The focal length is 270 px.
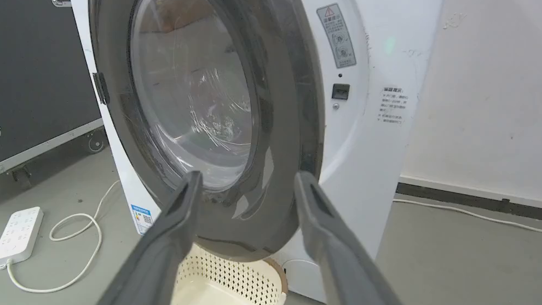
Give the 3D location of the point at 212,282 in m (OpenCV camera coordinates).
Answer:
(-0.142, 0.319, 0.629)

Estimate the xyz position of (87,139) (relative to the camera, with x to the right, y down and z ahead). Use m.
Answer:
(-0.909, -0.068, 1.239)

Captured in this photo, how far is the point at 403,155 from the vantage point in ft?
1.264

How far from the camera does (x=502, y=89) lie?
76.9 centimetres

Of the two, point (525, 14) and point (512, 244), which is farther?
point (512, 244)

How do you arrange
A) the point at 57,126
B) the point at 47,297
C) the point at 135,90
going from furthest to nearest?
the point at 57,126, the point at 47,297, the point at 135,90

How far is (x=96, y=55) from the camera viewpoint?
46.8 cm

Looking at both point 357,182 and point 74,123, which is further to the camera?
point 74,123

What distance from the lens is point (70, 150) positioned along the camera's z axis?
1.327 m

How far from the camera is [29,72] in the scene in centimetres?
90.1

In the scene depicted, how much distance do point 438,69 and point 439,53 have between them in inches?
1.70

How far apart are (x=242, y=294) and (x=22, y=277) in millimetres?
607

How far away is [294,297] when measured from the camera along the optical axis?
24.35 inches

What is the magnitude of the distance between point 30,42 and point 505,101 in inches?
60.74

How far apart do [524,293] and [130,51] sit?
1001 millimetres

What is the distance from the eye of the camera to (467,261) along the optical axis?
72.9 centimetres

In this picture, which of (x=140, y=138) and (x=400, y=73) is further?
(x=140, y=138)

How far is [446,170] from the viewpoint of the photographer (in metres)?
0.904

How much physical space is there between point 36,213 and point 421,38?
1.147 metres

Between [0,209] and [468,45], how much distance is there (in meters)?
1.633

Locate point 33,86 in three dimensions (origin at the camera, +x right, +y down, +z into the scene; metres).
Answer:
(-0.901, -0.256, 0.917)

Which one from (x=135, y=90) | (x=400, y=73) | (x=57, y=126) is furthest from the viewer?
(x=57, y=126)

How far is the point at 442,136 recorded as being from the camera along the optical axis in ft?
2.850
